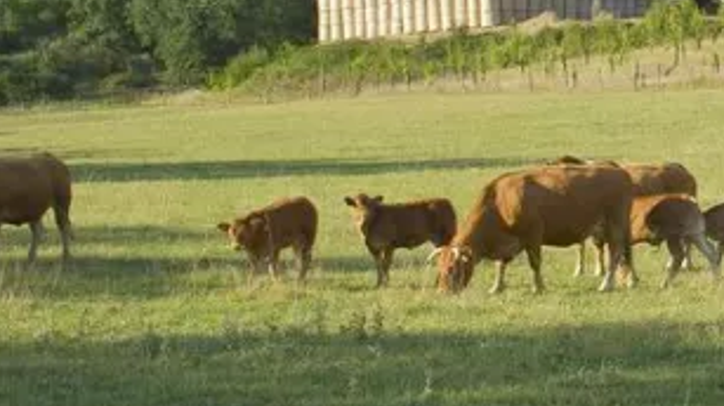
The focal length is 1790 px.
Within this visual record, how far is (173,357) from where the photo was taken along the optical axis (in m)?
13.3

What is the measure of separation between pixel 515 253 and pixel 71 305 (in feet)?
14.1

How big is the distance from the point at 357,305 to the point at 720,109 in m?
40.1

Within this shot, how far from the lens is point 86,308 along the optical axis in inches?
649

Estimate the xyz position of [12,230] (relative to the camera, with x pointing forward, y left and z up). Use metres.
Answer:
(28.06, 5.38, -0.41)

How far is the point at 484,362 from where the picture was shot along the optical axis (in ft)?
41.9

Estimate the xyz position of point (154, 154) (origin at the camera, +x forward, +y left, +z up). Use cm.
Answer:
(4979, 571, 134)

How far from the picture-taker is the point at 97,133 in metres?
67.3

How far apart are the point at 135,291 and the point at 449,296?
3200 millimetres

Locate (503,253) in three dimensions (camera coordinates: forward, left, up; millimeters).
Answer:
(17710, -1396, -500)

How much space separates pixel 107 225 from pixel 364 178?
8605mm

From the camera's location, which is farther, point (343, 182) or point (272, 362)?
point (343, 182)

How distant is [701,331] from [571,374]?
2.10m

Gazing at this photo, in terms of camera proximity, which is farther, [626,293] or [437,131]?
[437,131]

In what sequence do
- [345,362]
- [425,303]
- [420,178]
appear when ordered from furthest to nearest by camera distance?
[420,178] > [425,303] > [345,362]

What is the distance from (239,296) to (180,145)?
38.2 metres

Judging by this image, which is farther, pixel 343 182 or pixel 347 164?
pixel 347 164

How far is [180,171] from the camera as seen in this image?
40786mm

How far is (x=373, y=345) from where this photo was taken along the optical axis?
44.8 feet

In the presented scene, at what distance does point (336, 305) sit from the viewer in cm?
1640

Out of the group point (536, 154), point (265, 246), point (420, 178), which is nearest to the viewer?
point (265, 246)

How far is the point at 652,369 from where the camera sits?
40.3ft

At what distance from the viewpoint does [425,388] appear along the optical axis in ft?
38.2
